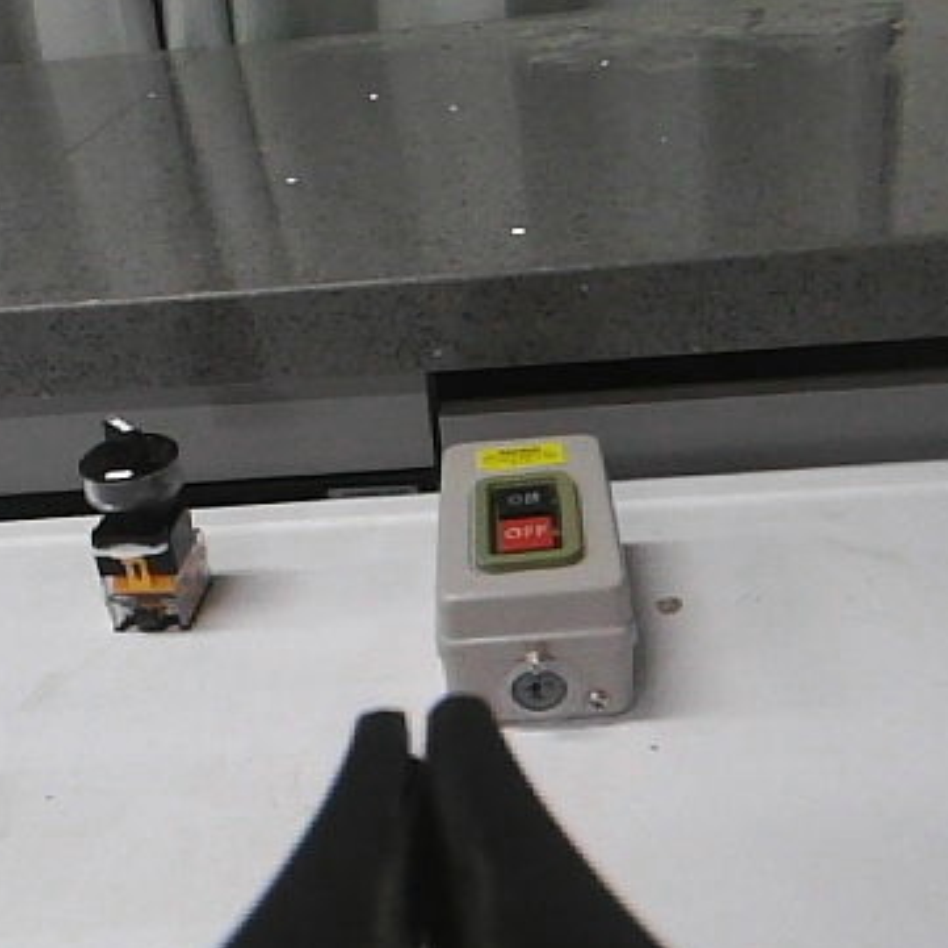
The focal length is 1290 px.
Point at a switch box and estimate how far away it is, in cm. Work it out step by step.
Pixel: (534, 584)
Opposite edges: (437, 579), (626, 579)
Span in the image = 626 - 437 = 189 px
Real span ≈ 5.6 cm
Distance from the camera = focal length * real span / span in the image = 1290 * 5.6 / 189 = 38.2 cm
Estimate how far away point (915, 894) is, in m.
0.324
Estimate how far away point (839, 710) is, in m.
0.388
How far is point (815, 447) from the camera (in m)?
0.521
